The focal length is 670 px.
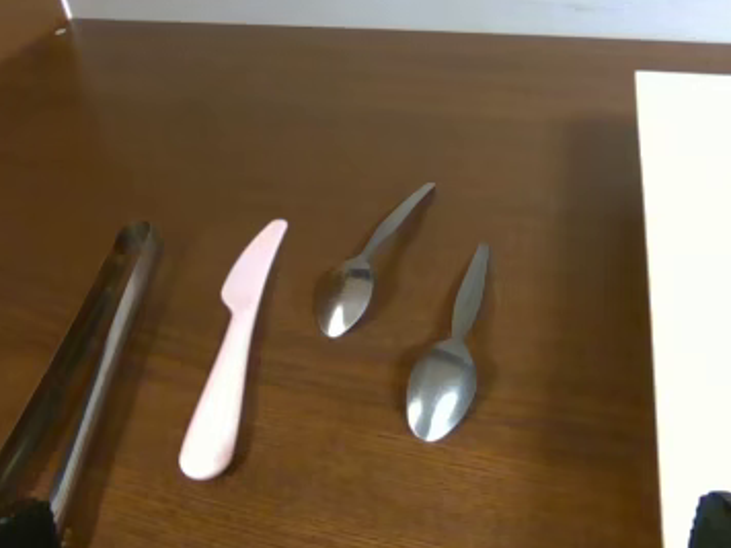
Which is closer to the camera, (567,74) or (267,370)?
(267,370)

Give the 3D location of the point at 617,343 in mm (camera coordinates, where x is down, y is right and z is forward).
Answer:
(32, 115, 300)

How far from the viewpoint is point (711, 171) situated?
15.42 inches

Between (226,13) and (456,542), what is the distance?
0.567 metres

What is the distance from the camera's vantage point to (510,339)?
1.009 feet

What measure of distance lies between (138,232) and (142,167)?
0.332 ft

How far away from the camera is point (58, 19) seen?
695 mm

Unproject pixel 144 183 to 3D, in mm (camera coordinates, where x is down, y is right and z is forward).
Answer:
(-59, -144, 440)

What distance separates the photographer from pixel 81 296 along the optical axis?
359 millimetres

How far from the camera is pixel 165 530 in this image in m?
0.248

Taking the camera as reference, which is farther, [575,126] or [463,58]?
[463,58]

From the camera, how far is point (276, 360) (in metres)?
0.310

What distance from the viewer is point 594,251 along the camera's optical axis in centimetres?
35.0

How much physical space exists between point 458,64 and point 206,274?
292 millimetres

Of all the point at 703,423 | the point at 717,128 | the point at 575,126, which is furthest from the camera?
the point at 575,126

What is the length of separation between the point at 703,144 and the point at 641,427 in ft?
0.681

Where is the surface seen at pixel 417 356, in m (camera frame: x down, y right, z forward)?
(0.038, 0.024, 0.304)

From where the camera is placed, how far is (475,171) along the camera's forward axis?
0.418 metres

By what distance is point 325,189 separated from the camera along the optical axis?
41.7 cm

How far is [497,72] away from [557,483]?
0.364 meters

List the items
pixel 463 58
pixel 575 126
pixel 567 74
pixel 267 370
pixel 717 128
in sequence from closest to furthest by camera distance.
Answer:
pixel 267 370
pixel 717 128
pixel 575 126
pixel 567 74
pixel 463 58

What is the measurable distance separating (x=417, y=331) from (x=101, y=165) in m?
0.273

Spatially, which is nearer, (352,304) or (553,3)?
(352,304)
